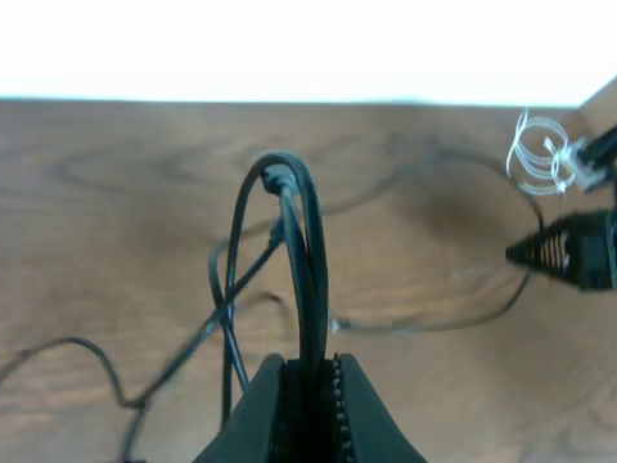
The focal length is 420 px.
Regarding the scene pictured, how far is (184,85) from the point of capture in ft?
1.745

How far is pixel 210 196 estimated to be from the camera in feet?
1.652

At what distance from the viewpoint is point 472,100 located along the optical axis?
0.767 metres

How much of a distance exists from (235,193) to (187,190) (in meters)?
0.058

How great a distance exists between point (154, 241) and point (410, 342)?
323 mm

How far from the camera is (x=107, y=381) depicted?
383mm

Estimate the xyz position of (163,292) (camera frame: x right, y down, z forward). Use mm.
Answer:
(-150, 64, 436)

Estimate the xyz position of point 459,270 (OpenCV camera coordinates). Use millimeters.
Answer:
(214, 55, 587)

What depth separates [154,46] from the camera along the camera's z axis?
469 millimetres

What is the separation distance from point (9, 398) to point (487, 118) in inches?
31.65

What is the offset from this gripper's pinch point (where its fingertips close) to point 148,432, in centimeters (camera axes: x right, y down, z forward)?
(-14.5, 14.9, 28.2)

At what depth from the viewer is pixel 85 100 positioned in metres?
0.501

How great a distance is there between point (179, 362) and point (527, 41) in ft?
2.264

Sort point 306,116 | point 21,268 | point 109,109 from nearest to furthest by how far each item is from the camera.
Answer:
point 21,268 → point 109,109 → point 306,116

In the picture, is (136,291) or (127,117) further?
(127,117)

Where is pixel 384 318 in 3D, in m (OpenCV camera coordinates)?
(0.094, 0.107, 0.513)

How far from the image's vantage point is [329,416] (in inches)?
3.14

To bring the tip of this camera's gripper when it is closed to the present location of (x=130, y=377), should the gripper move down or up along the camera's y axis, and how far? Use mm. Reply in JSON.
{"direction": "down", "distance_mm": 103}

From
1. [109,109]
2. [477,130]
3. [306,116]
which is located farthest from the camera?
[477,130]

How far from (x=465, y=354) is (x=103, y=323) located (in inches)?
16.71

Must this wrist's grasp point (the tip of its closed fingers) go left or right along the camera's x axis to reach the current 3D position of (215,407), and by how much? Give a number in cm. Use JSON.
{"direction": "left", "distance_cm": 9.0}

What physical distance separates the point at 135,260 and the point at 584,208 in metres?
0.762

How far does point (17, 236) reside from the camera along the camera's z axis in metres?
0.411

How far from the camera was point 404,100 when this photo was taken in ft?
2.318

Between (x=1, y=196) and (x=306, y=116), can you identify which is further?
(x=306, y=116)

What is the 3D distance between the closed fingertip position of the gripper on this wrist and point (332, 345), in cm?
39.1
